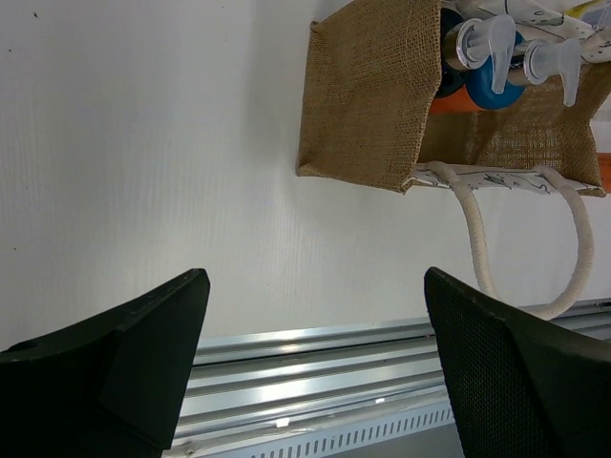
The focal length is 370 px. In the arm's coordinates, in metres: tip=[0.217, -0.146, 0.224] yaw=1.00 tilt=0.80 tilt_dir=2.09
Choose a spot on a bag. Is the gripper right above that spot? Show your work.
Bag: pixel (368, 105)
Where the gripper would land: (214, 213)
Gap right in the picture ≈ 0.092 m
Gap up in the picture ≈ 0.086 m
Picture right, in the arm's axes = (cos(yaw), sin(yaw)) = (cos(1.00), sin(1.00)) = (0.540, 0.841)
Picture up, in the arm's axes = (-sin(yaw), cos(yaw)) = (-0.841, 0.540)
Move = gap right × picture right + gap up × picture up = 0.092 × (0.540, 0.841) + 0.086 × (-0.841, 0.540) = (-0.023, 0.124) m
Goal = tip + move = (0.217, -0.146) + (-0.023, 0.124) = (0.194, -0.022) m
Distance to move = √((-0.023)² + 0.124²) = 0.126 m
Lined up (within 0.02 m)? 0.126 ≥ 0.02, so no
